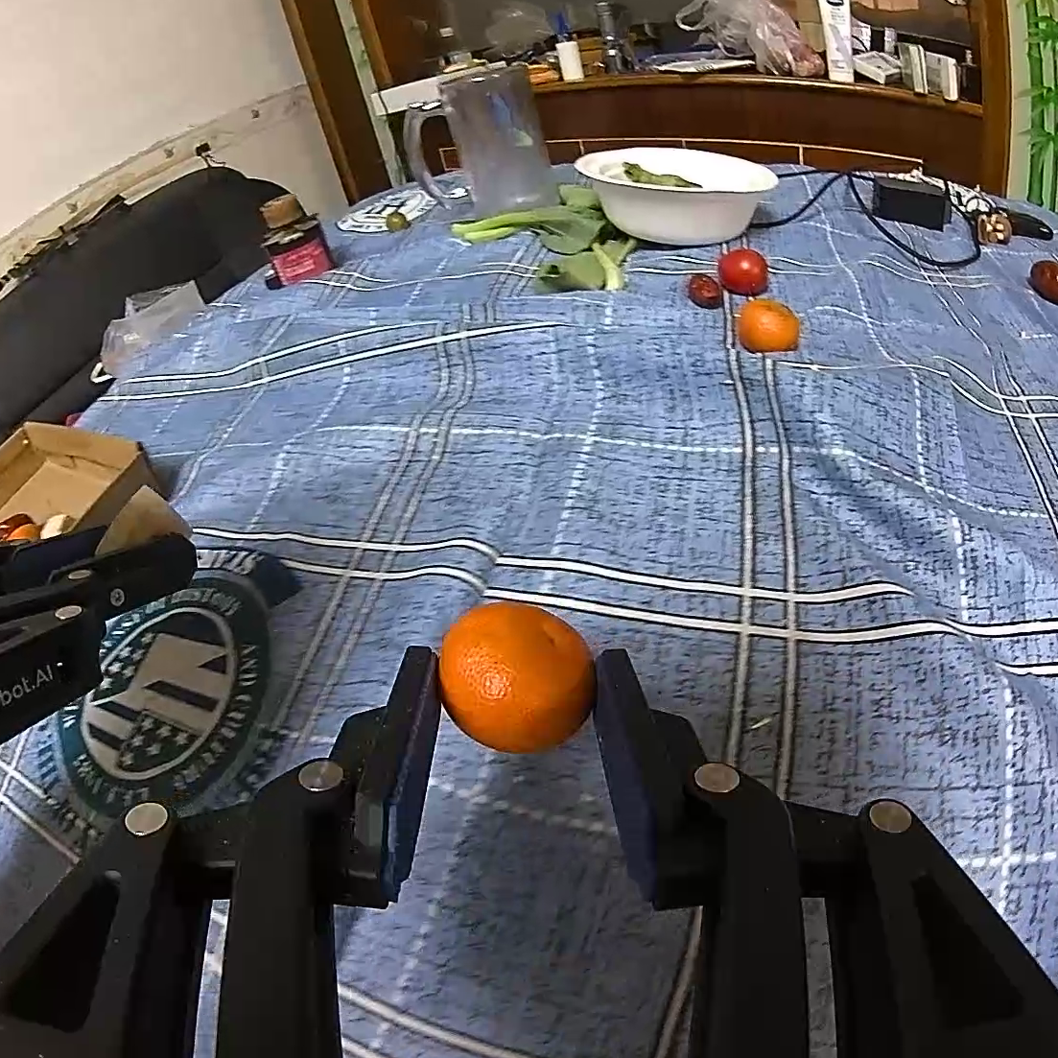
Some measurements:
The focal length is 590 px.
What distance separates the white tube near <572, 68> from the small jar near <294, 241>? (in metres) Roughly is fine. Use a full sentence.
Measured in 3D, the distance from the white tube near <572, 68> to the small jar near <294, 241> is 0.74 meters.
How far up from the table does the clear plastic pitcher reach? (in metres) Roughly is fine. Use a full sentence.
As it sits, the clear plastic pitcher is 0.13 meters tall.
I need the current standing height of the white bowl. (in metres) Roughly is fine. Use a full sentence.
The white bowl stands 0.05 meters high.
